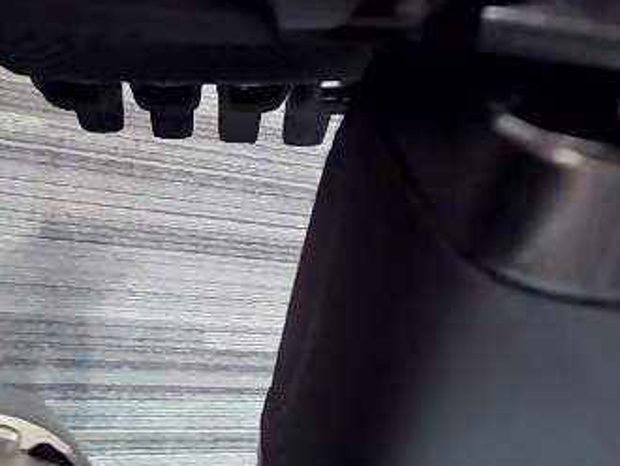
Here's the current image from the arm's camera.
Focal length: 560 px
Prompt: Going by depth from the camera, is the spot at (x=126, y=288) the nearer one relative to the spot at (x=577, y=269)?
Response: nope

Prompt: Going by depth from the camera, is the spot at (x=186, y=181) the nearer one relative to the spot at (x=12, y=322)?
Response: nope

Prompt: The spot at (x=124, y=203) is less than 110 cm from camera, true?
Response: yep

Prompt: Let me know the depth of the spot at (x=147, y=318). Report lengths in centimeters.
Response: It's roughly 51.2 cm from the lens.

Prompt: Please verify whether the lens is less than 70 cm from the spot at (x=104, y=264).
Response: yep

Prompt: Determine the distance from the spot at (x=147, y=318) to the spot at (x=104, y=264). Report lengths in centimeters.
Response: It's about 6.5 cm.

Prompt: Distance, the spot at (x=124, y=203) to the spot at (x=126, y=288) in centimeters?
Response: Best guess: 8.0 cm.

